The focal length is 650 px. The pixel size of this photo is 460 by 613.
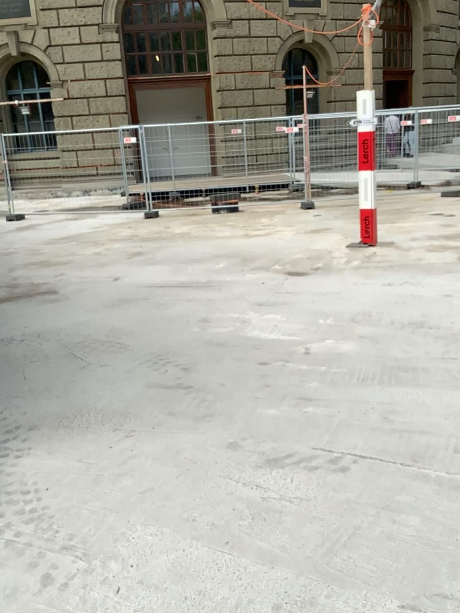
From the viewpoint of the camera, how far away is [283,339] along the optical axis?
4.83 m

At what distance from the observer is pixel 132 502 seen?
2.70m

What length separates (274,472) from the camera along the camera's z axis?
2881 mm

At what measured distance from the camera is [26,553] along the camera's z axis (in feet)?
7.90

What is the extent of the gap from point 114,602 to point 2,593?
0.40 meters

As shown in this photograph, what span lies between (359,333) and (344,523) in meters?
2.55

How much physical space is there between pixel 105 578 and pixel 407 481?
4.25 feet

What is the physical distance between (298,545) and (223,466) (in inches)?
27.0

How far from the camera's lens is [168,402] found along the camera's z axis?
375cm

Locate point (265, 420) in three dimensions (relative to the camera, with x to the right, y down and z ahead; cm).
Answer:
(19, 61, 343)

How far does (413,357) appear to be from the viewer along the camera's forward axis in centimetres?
427

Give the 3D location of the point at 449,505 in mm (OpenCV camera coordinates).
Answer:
(868, 786, 2525)

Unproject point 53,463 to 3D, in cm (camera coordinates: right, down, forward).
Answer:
(-83, 74, 308)

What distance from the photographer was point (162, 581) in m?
2.21

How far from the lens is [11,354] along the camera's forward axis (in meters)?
4.79

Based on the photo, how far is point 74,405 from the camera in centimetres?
378
